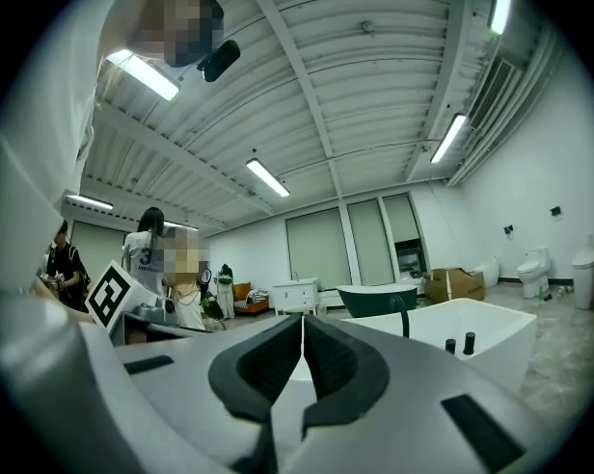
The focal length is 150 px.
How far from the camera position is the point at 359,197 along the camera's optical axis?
3.56m

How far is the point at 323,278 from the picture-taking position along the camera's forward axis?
364.0 cm

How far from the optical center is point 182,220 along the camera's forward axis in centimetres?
361.3

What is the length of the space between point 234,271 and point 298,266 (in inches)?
86.54

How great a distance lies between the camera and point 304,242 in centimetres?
398.2

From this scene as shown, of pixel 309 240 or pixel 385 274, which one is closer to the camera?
pixel 385 274

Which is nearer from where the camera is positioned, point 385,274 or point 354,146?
point 354,146

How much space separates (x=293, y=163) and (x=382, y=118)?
63.76 inches

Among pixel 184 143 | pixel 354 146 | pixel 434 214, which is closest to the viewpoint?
pixel 184 143

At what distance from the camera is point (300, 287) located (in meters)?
3.13

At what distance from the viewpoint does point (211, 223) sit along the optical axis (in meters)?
4.27

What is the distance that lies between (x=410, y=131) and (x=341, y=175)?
159.7 centimetres

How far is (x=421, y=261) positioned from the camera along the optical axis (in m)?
2.88

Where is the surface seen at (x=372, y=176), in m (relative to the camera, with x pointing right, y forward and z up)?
(1.764, 3.056, 1.431)

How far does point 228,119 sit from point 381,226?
367.8cm

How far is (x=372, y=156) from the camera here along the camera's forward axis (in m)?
2.39

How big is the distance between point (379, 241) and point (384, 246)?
16.5 cm

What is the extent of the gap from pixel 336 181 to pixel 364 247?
1711 mm

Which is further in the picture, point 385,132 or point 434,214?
point 434,214

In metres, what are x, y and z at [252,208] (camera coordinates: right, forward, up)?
(-1.282, 4.058, 0.815)

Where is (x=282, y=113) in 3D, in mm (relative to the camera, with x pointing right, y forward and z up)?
(-201, 1531, 1566)

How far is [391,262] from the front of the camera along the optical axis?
9.934ft

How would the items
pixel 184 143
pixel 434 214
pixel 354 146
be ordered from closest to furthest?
pixel 184 143, pixel 354 146, pixel 434 214
